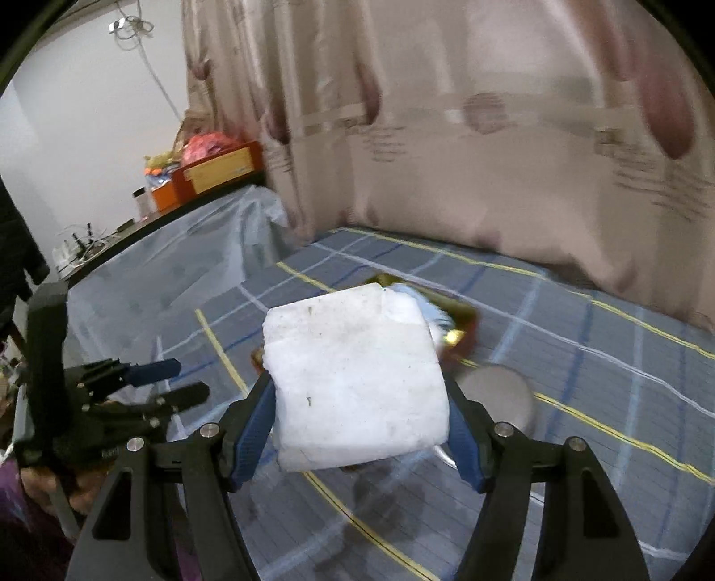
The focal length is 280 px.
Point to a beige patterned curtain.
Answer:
(492,133)

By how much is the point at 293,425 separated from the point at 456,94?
505 mm

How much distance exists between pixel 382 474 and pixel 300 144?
2.262ft

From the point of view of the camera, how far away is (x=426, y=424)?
0.091m

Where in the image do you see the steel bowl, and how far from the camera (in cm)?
(496, 389), 22.6 cm

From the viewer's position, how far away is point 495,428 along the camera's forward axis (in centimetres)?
7.3

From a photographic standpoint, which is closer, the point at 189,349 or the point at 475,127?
the point at 475,127

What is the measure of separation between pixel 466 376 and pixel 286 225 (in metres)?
0.911

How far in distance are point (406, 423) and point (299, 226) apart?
76.1cm

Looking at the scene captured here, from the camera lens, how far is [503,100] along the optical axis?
0.997 feet

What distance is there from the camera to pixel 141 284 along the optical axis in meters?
0.730

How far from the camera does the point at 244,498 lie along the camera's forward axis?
0.205 metres

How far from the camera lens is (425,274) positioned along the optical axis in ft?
1.574

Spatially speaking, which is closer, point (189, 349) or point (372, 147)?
point (189, 349)

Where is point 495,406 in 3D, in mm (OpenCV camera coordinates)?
(125, 92, 212)

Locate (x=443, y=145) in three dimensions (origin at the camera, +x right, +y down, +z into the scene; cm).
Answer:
(15.3, -27.8, 41.0)

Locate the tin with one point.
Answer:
[460,331]

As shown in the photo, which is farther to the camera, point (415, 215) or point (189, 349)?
point (415, 215)

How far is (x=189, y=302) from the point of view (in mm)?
873

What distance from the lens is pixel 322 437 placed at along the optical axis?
0.298ft
